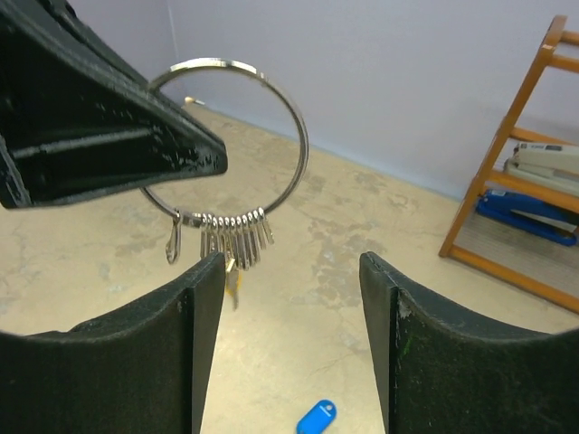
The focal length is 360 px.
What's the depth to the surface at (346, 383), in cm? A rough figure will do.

39 cm

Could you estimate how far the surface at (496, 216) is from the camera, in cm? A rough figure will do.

59 cm

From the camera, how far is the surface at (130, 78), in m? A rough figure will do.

0.14 m

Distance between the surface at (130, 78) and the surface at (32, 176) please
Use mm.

53 mm

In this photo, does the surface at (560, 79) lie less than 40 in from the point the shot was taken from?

yes

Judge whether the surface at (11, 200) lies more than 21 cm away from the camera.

no

